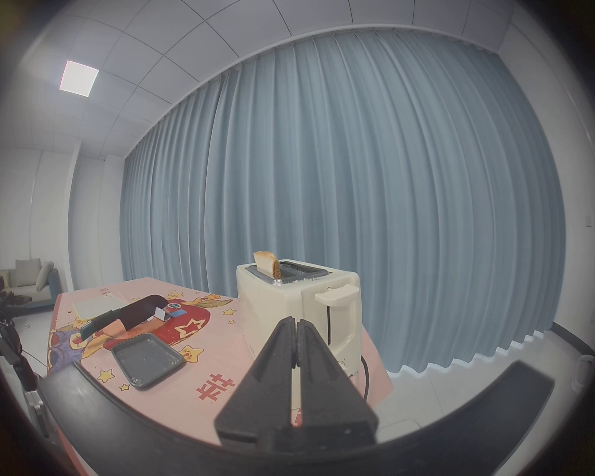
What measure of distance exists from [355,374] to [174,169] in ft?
7.019

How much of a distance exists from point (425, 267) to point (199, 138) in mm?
2148

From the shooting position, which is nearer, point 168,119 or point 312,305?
point 312,305

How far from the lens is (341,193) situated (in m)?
0.918

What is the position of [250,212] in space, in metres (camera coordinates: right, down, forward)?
(-0.324, -0.177, 1.093)

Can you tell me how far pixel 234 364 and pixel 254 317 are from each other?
0.342ft

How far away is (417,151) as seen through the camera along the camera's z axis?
2.510 ft

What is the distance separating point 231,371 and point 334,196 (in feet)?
2.958

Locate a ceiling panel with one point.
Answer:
[78, 78]

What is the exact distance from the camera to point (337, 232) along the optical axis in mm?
912

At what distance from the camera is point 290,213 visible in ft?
3.409

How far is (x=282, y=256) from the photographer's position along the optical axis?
3.402 ft

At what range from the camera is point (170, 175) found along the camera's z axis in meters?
1.450

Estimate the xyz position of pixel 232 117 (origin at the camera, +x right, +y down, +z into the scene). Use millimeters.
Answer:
(-573, -1063, 1162)

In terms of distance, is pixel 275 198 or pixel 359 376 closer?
pixel 359 376

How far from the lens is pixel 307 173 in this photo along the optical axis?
996 millimetres

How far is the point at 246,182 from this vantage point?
3.591 ft

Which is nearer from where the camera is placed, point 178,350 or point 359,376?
point 359,376
